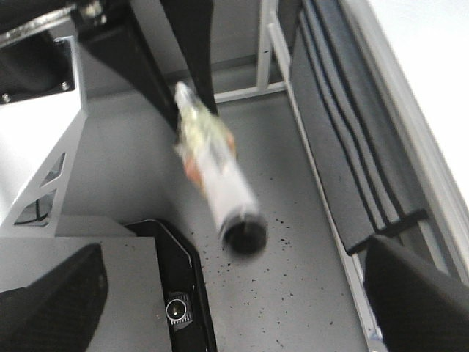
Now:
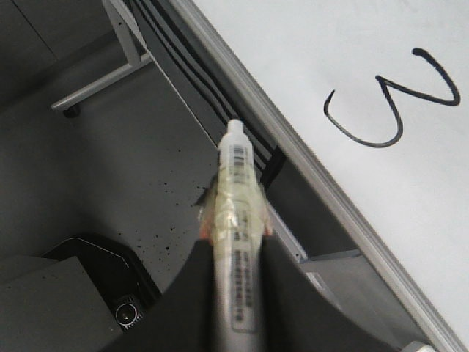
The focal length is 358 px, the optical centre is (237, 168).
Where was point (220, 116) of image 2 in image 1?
[349, 161]
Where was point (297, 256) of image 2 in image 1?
[369, 331]
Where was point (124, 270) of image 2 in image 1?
[186, 269]
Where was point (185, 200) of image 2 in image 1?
hidden
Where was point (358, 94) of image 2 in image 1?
out of view
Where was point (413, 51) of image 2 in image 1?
out of view
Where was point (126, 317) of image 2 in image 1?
[175, 313]
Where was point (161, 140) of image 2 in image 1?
[258, 163]
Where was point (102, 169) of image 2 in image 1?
hidden
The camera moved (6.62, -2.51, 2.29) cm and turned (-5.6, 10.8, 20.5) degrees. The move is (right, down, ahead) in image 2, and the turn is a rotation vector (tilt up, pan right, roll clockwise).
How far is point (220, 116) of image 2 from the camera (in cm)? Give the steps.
Same point in image 1: (349, 161)
Lens distortion: small
Corrected for the turn = (349, 161) rotated by (5.6, -10.8, -20.5) degrees = (265, 101)
Parallax in x = 265 − 220 = 45 px
Pixels from centre = 265 − 237 = 28 px
Depth = (focal length × move right − pixels from centre × move ahead) ÷ parallax = (358 × 6.62 − 28 × 2.29) ÷ 45 = (2369.96 − 64.12) ÷ 45 = 2305.84 ÷ 45 = 51.2 cm
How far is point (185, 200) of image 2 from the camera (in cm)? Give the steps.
Same point in image 1: hidden, so can't triangulate
Depth ≈ 111.5 cm
